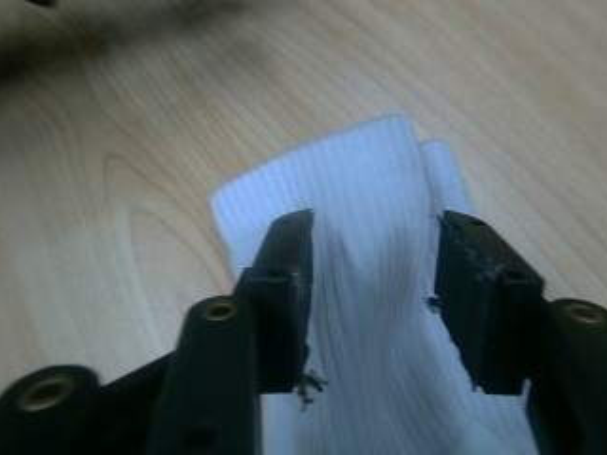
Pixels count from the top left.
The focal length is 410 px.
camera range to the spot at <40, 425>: 5.2 centimetres
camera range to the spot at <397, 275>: 11.6 centimetres
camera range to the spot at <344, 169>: 13.1 centimetres
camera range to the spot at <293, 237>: 8.9 centimetres
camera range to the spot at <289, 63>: 17.5 centimetres
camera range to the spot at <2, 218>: 16.3 centimetres
